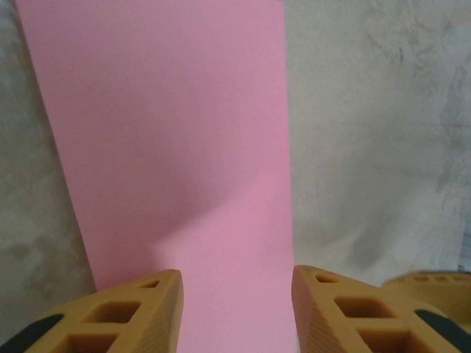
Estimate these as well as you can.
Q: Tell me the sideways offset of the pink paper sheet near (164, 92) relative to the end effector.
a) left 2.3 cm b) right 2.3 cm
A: a
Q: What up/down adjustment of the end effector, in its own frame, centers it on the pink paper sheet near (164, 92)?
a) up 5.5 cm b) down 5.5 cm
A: a
